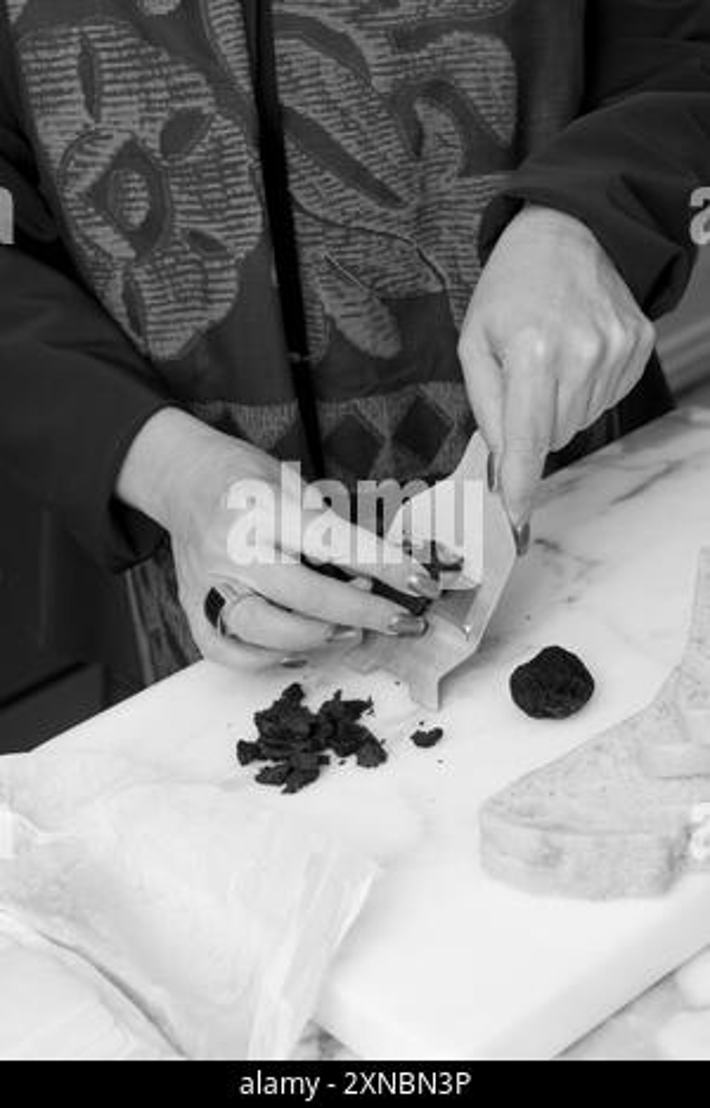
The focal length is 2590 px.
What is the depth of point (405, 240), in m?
1.505
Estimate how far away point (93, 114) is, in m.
1.423
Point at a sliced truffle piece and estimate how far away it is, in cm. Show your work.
Location: (552, 685)
Opposite edges: (512, 694), (592, 678)
Span in the image = √((592 - 512)² + (694 - 678)²) = 82 px
True span ≈ 4.1 cm
Distance from the camera = focal length × true span / span in the image = 2590 × 4.1 / 82 = 129.5 cm
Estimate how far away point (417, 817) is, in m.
1.244
